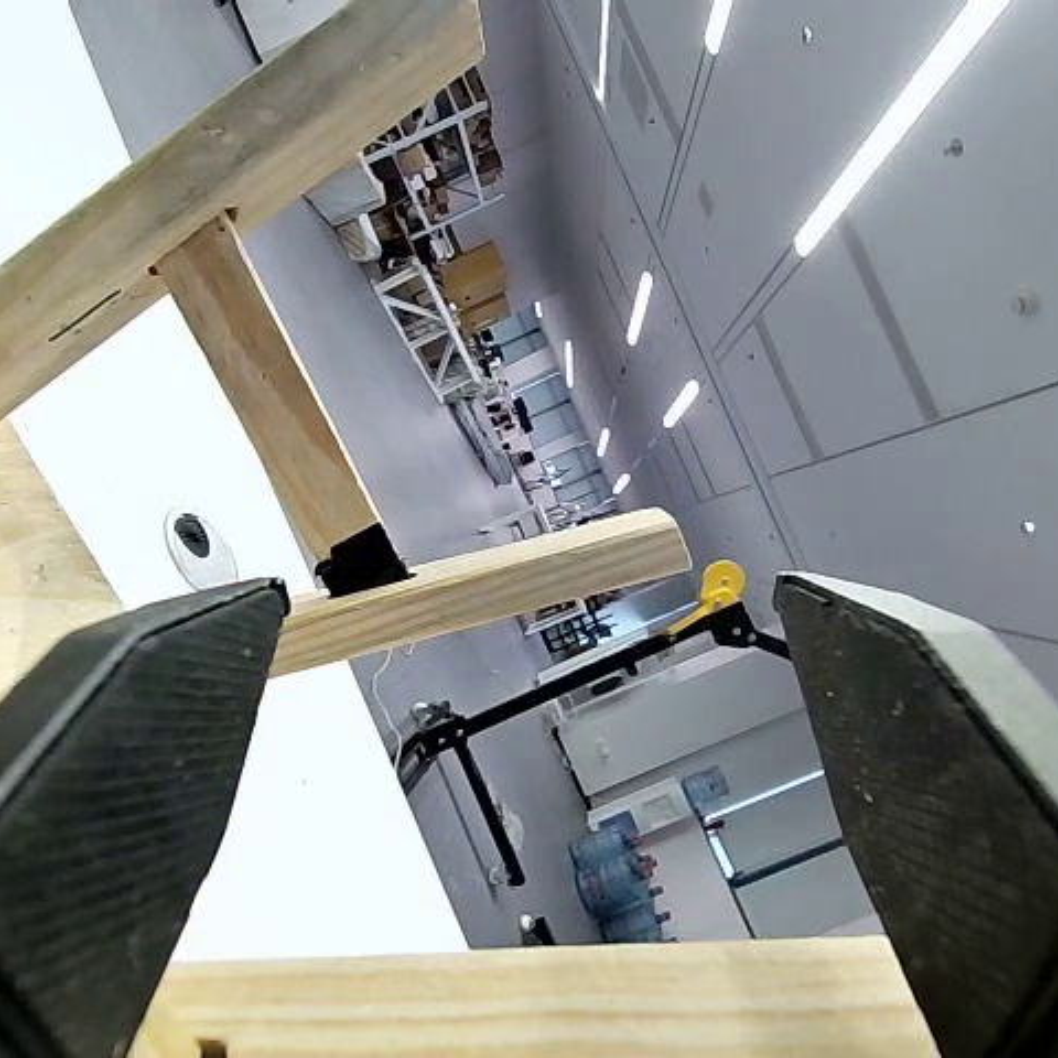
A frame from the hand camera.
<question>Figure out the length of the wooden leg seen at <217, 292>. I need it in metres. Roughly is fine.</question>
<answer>0.10m</answer>
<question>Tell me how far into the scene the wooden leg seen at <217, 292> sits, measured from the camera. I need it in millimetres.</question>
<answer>196mm</answer>
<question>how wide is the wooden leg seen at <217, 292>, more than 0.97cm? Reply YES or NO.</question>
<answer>YES</answer>
